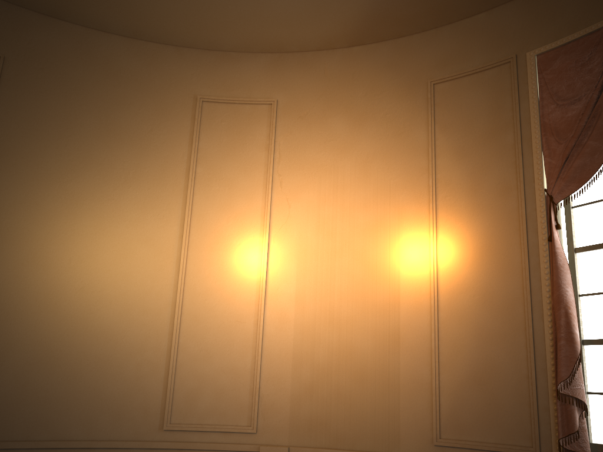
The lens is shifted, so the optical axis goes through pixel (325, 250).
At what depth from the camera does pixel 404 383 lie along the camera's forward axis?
12.4 feet

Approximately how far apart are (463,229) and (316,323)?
1335 millimetres

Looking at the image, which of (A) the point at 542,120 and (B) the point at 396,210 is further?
(B) the point at 396,210

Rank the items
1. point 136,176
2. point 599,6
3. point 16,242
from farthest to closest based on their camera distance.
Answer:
point 136,176 → point 16,242 → point 599,6

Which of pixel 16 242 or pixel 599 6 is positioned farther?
pixel 16 242

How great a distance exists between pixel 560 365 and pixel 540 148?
58.6 inches

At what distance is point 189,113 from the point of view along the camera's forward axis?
4.59 meters

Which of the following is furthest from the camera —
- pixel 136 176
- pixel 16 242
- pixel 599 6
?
pixel 136 176

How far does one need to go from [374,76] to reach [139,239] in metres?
2.40

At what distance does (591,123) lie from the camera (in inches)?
133

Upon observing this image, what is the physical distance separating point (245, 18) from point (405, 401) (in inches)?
130

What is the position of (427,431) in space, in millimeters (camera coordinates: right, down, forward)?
(713, 1268, 3644)

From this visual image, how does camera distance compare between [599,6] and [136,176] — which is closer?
[599,6]

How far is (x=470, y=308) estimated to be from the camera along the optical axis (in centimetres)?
369

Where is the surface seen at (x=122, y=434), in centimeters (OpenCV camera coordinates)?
(-152, 138, 391)

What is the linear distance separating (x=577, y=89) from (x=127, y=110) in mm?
3530

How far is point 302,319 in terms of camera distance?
4.14 m

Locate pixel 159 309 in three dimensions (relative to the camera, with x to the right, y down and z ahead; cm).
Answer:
(-133, 48, 417)

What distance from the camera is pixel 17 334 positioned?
12.6 feet

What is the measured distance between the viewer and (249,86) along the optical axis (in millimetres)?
4695

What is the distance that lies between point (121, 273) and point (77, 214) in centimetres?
59

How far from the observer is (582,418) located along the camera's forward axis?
314cm

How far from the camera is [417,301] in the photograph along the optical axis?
389cm
